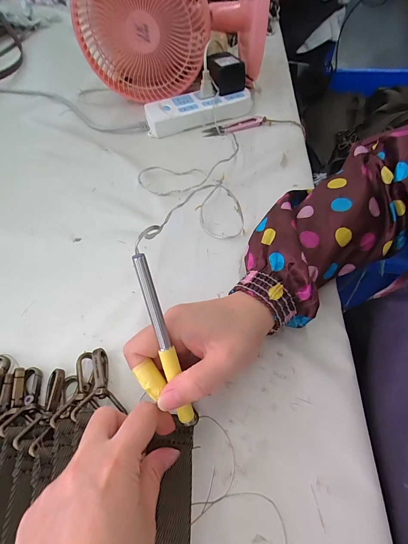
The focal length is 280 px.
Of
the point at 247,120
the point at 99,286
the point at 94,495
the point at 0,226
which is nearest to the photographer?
the point at 94,495

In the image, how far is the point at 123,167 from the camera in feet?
1.428

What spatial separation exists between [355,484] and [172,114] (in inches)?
20.67

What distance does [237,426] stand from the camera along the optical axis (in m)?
0.228

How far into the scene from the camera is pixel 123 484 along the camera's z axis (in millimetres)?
156

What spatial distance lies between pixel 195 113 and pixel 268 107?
0.141 meters

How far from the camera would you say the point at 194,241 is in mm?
342

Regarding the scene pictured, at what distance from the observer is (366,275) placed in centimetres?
31.0

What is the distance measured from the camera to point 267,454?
0.216 meters

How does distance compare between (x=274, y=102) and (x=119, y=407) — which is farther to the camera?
(x=274, y=102)

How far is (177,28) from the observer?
46.2cm

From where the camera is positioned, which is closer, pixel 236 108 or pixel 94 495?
pixel 94 495

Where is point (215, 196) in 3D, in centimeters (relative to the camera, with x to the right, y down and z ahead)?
(1.6, -9.9, 37.3)

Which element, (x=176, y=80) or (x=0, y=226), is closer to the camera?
(x=0, y=226)

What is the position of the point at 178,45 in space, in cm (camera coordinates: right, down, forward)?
(-4.4, -39.0, 49.1)

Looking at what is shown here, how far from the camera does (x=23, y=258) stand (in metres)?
0.357

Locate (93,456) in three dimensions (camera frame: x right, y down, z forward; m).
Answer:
(-0.064, 0.107, 0.165)

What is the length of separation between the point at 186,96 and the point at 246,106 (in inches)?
4.23

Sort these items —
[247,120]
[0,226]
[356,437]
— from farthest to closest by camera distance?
[247,120]
[0,226]
[356,437]

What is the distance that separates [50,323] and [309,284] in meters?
0.255

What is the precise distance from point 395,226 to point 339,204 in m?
0.058

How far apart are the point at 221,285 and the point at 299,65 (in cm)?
111.5

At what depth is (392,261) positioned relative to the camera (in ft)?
0.981
